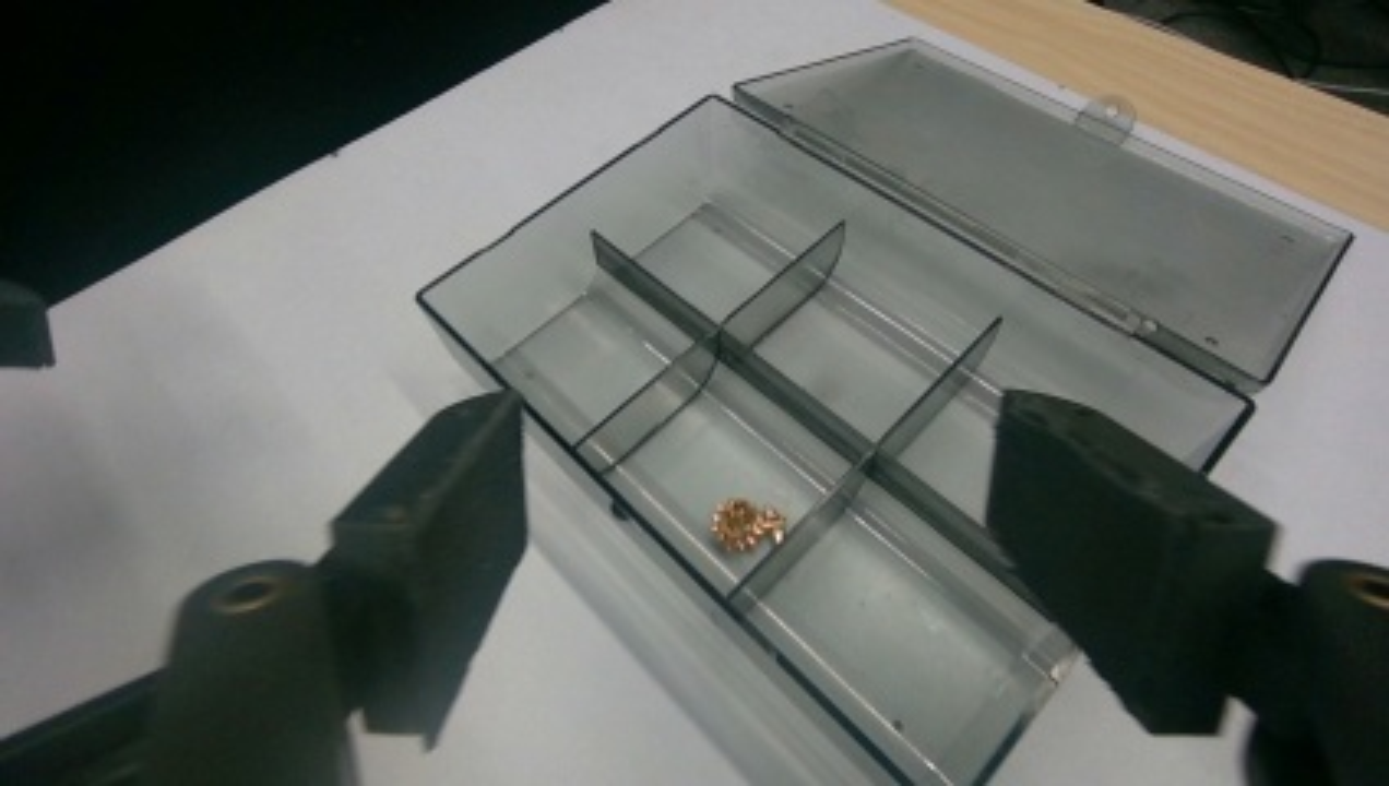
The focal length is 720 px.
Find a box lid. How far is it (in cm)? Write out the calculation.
Location: (1154, 240)
Edges: (848, 55), (1303, 323)
Size in the image = √((1303 - 848)² + (323 - 55)²) = 528 px
Actual size ≈ 17.8 cm
Depth = focal length × actual size / size in the image = 720 × 17.8 / 528 = 24.3 cm
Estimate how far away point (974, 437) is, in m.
0.21
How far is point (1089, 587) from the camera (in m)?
0.08
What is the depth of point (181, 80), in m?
0.30
